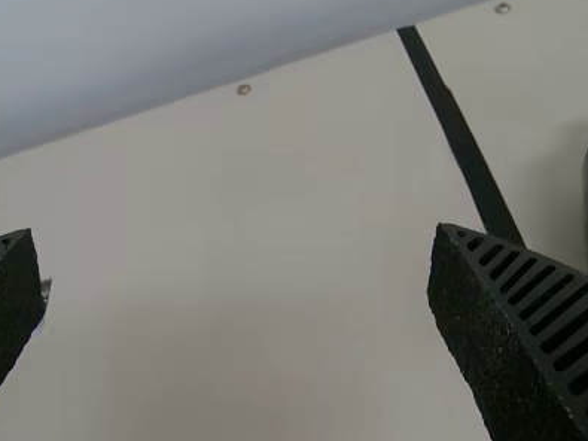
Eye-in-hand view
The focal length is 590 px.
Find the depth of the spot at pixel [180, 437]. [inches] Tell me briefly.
The spot at pixel [180, 437] sits 15 in from the camera.
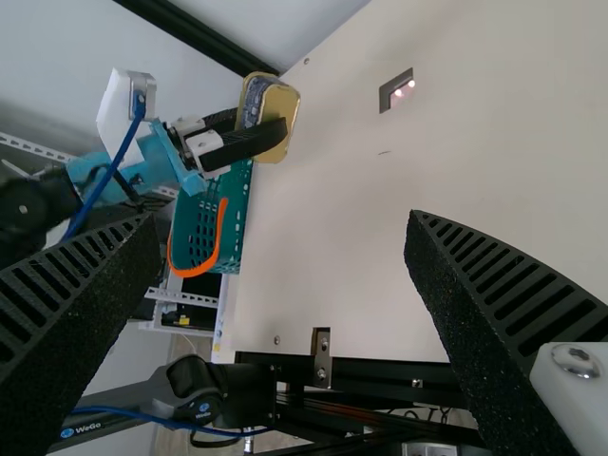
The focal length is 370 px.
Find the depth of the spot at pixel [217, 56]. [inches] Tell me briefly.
The spot at pixel [217, 56] sits 32 in from the camera.
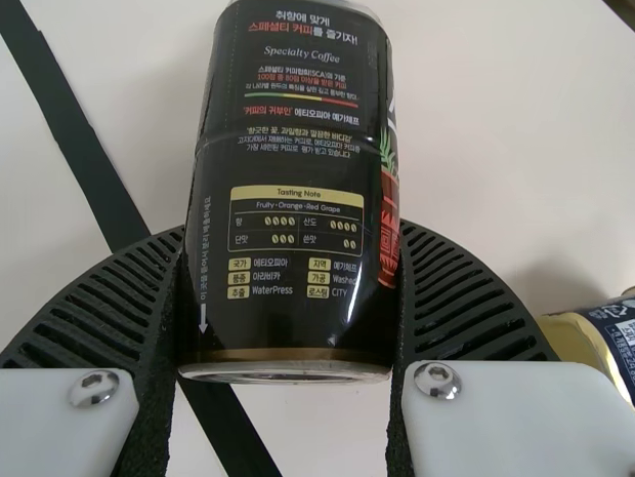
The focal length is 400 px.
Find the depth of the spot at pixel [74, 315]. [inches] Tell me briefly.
The spot at pixel [74, 315] sits 3 in from the camera.
